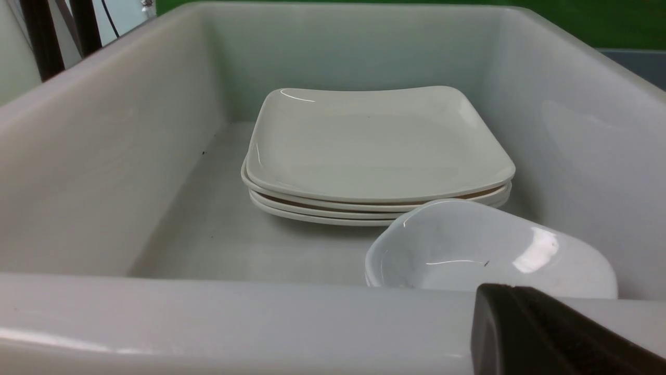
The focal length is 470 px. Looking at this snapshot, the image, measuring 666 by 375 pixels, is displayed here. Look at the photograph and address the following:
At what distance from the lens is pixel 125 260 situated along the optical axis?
356 millimetres

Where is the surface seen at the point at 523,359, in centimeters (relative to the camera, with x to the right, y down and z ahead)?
(3.3, 2.9, 8.4)

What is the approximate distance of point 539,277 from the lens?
0.283 m

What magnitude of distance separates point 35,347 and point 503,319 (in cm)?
11.9

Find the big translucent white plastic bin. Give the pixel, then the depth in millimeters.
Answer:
(333, 318), 131 millimeters

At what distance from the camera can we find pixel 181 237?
1.295 ft

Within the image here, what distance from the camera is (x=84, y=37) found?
1.008 m

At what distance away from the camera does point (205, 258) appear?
371mm

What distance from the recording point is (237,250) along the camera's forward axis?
37.9cm

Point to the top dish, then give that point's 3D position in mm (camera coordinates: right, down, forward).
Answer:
(378, 146), at (44, -48, 473)

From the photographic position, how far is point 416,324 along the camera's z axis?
129 millimetres

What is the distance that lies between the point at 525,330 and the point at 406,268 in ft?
0.644

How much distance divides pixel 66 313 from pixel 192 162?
14.71 inches

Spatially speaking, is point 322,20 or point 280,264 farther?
point 322,20

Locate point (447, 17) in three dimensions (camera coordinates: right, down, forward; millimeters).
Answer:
(129, -202, 544)

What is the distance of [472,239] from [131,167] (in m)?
0.262

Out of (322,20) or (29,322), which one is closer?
(29,322)

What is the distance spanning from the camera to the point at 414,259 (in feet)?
0.967

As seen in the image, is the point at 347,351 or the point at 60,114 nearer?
the point at 347,351
